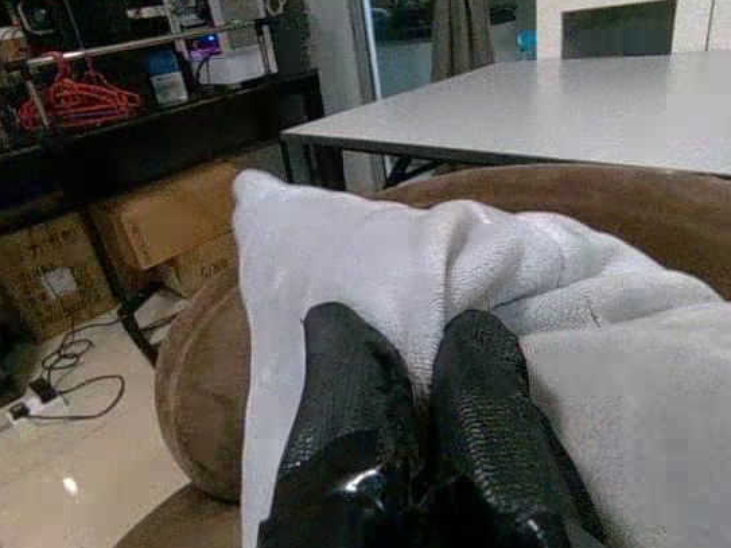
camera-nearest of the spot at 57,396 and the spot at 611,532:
the spot at 611,532
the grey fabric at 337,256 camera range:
12 cm
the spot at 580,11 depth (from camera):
111 cm
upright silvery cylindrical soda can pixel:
no upright silvery cylindrical soda can in view
